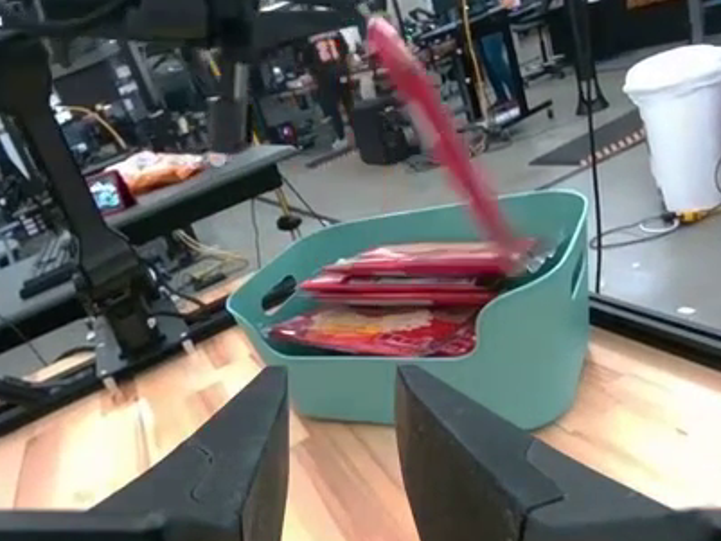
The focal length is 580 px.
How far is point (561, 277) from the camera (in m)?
0.36
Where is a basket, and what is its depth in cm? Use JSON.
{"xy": [513, 347], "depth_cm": 36.7}
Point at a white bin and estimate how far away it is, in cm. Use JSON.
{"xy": [684, 114], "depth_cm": 217.2}
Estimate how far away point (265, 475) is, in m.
0.07
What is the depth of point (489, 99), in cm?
390.2
